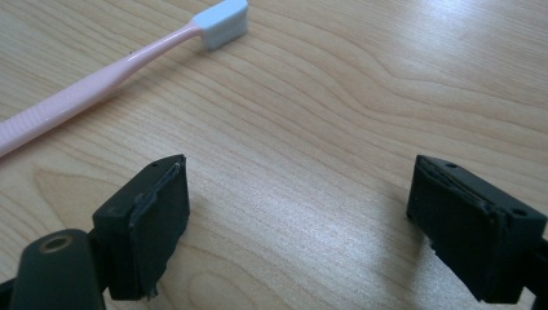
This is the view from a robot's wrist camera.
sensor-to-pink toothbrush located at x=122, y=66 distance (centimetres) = 12.3
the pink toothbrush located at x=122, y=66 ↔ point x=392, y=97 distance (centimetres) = 12.2
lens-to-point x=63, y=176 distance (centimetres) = 11.0
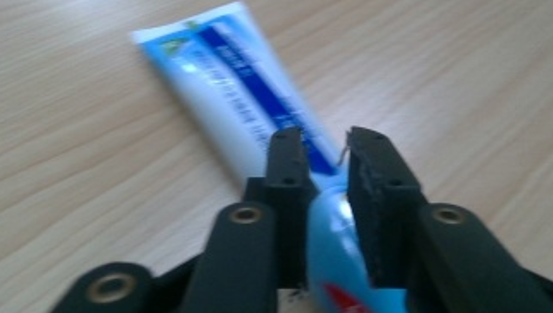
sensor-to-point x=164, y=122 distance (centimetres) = 17.7
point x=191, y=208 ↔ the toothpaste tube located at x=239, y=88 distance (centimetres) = 5.4
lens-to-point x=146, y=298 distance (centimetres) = 5.9
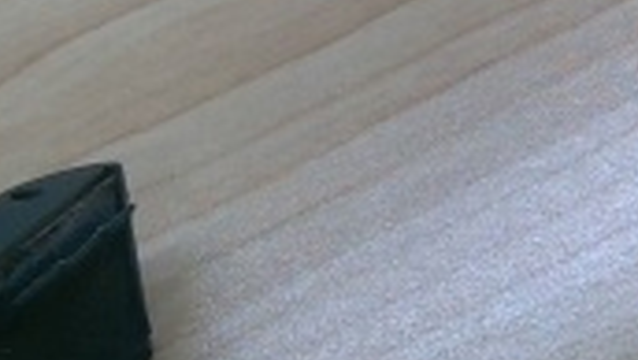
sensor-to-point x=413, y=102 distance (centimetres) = 11.2
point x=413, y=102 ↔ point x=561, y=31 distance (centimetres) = 2.4
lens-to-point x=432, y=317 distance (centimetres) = 9.9
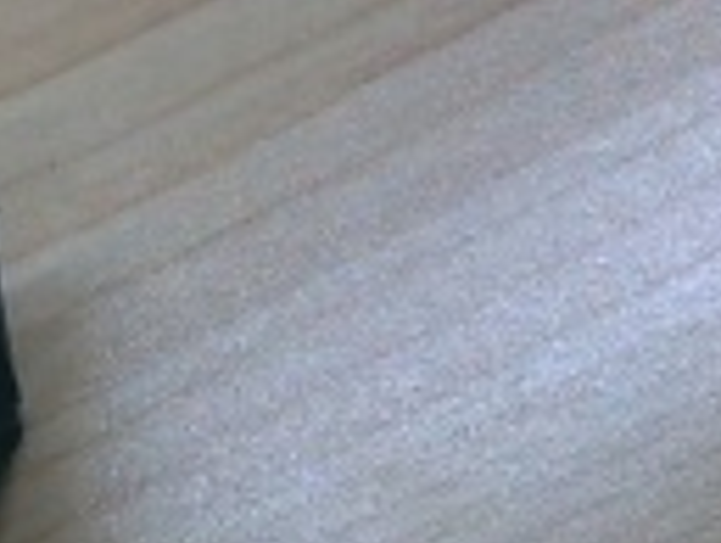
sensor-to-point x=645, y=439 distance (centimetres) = 9.7
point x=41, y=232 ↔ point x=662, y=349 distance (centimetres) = 5.4
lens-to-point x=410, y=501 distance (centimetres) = 9.7
